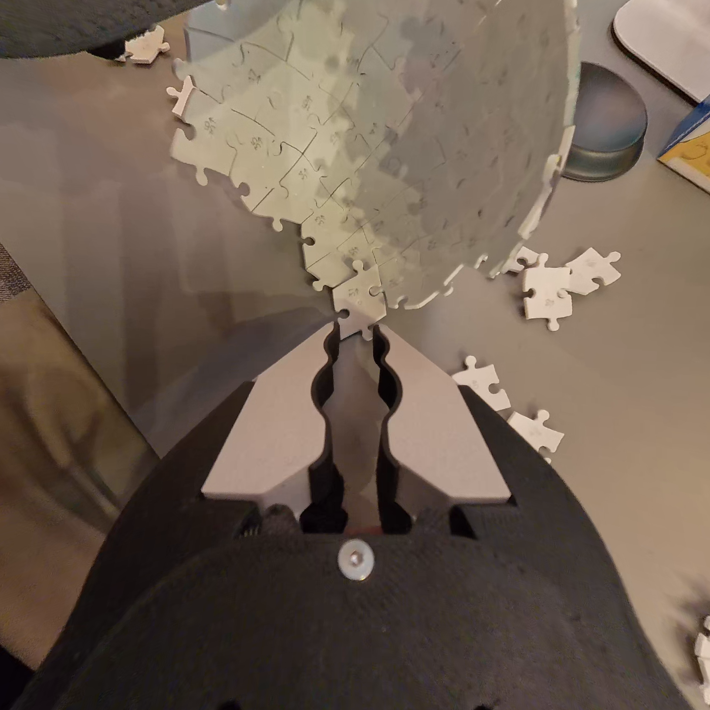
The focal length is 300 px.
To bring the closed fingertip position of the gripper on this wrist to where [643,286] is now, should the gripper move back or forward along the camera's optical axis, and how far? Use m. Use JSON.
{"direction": "forward", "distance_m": 0.023}

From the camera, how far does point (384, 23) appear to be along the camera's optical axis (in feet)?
0.343

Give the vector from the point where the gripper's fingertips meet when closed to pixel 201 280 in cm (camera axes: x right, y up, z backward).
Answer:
(-8.1, 2.4, -0.4)

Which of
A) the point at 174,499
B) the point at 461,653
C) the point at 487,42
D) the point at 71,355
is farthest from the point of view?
the point at 71,355

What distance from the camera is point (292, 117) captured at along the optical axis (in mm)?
133

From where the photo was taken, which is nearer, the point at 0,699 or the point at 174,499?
the point at 174,499

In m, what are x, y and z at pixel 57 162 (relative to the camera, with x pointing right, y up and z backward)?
(-0.164, 0.106, -0.164)

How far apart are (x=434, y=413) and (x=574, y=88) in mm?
82

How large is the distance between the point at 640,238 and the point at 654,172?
2.13 inches

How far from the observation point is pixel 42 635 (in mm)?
118

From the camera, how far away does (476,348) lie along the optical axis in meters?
0.160

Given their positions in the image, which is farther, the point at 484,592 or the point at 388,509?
the point at 388,509

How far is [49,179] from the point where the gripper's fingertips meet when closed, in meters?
0.185

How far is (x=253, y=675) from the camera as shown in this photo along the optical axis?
3.8 centimetres

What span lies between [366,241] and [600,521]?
0.596 feet

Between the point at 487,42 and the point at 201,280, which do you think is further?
the point at 201,280

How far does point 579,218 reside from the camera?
183 mm

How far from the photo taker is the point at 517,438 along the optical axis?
0.251ft

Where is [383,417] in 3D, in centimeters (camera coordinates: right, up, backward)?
(1.4, -3.1, -14.8)

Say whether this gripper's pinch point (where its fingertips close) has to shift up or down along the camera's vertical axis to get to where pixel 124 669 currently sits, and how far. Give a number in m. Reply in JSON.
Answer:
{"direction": "down", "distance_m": 0.056}

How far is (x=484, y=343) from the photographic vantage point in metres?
0.161

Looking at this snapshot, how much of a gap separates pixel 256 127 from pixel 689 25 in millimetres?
345

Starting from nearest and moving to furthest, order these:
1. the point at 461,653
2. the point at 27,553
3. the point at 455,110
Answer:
the point at 461,653, the point at 455,110, the point at 27,553

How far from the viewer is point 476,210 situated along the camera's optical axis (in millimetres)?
110

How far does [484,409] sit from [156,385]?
144mm

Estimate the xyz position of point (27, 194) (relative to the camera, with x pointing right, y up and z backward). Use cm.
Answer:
(-17.5, 8.5, -15.9)

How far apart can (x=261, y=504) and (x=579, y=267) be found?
201 mm
